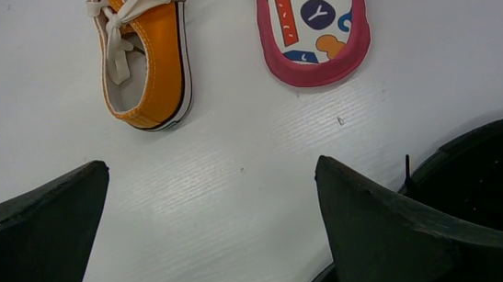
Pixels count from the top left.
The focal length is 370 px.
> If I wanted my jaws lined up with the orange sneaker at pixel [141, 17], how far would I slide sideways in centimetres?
Left 5.9 centimetres
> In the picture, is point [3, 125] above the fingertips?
Yes
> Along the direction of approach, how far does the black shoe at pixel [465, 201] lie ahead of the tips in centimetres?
3.0 centimetres
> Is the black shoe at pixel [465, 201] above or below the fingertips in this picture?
Below
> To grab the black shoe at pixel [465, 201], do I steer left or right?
Right
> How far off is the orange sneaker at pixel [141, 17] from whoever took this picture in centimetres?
28.8 centimetres
